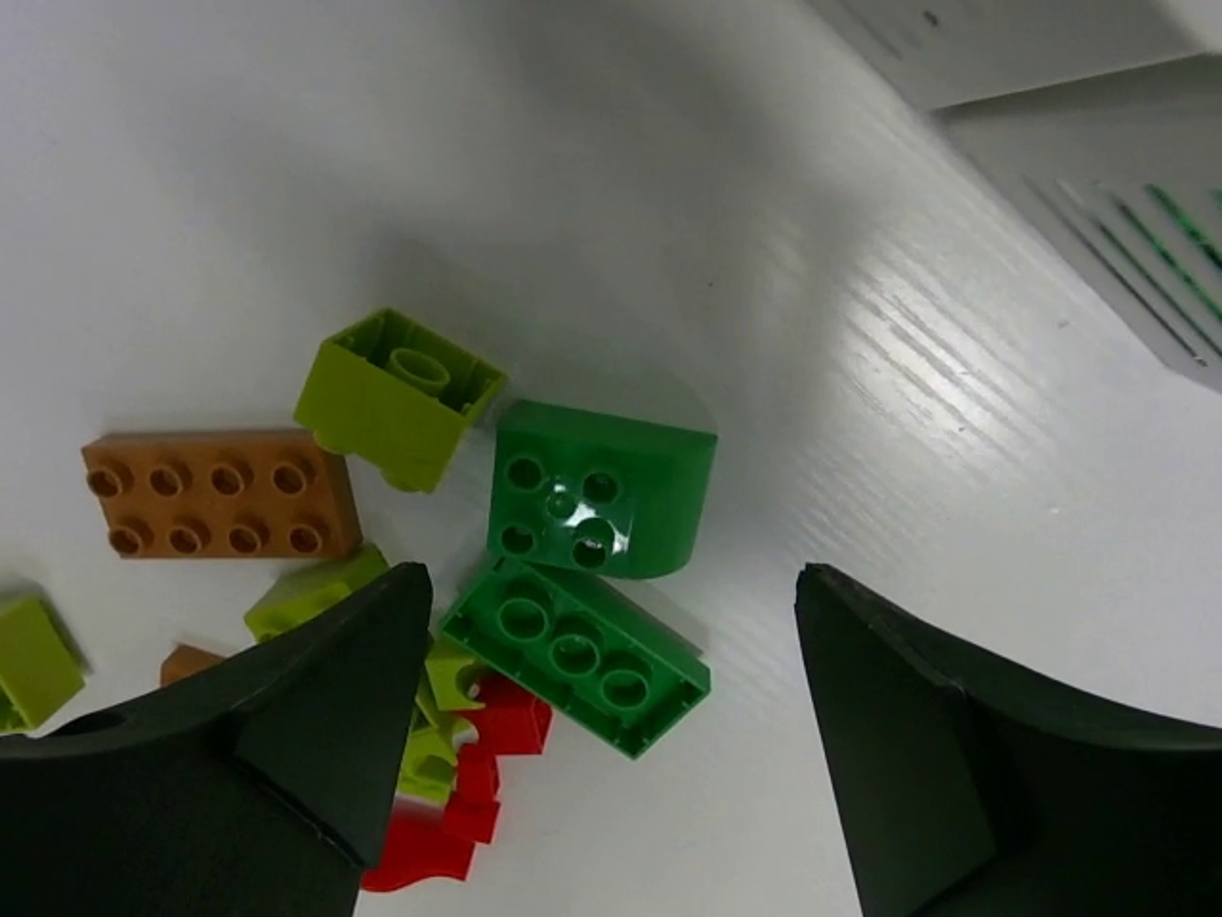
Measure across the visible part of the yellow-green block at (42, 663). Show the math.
True span ~ 3.3 cm
Edges: (42, 600), (42, 723)
Apparent span = 723 - 600 = 123 px
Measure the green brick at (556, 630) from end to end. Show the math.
True span ~ 6.3 cm
Edges: (476, 577), (685, 716)
Apparent span = sqrt((685 - 476)**2 + (716 - 577)**2) = 251 px
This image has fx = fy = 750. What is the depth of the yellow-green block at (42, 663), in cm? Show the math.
Depth = focal length * true span / apparent span = 750 * 3.3 / 123 = 20.1 cm
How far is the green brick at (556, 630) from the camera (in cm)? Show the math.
Depth = focal length * true span / apparent span = 750 * 6.3 / 251 = 18.8 cm
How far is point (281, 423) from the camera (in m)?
0.184
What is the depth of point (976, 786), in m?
0.074
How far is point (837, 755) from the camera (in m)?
0.122
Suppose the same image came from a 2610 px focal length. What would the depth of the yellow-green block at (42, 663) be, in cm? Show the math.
Depth = focal length * true span / apparent span = 2610 * 3.3 / 123 = 70.0 cm
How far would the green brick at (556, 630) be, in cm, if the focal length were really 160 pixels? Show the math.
Depth = focal length * true span / apparent span = 160 * 6.3 / 251 = 4.0 cm
